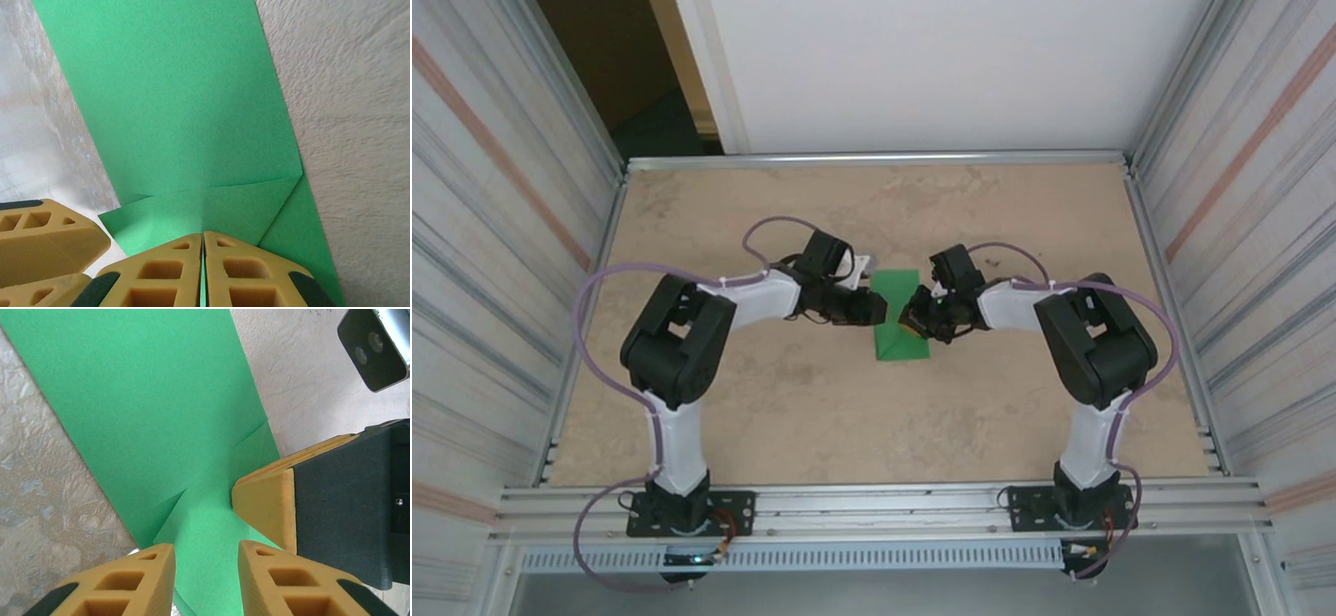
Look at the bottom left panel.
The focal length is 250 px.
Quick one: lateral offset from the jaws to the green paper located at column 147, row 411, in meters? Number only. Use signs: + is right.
-0.024
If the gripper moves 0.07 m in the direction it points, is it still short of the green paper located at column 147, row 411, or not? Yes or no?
no
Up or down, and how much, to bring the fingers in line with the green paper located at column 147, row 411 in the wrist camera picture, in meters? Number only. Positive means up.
0.045
